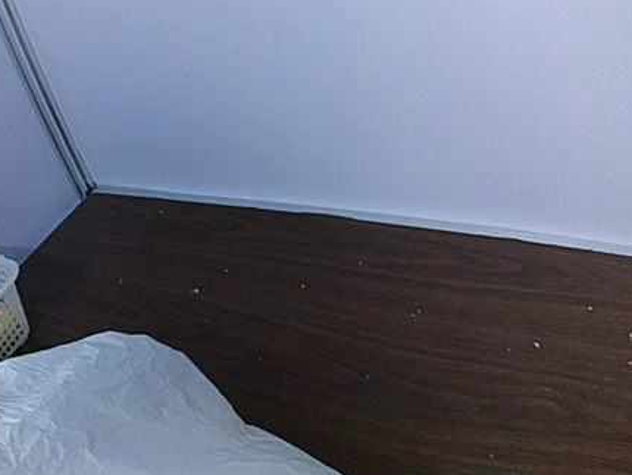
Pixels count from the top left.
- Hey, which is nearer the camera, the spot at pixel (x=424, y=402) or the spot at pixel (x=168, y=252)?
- the spot at pixel (x=424, y=402)
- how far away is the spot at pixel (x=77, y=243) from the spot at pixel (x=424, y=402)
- 23.4 inches
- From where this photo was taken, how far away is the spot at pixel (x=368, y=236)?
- 25.7 inches
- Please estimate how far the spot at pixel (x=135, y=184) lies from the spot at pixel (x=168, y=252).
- 9.1 inches
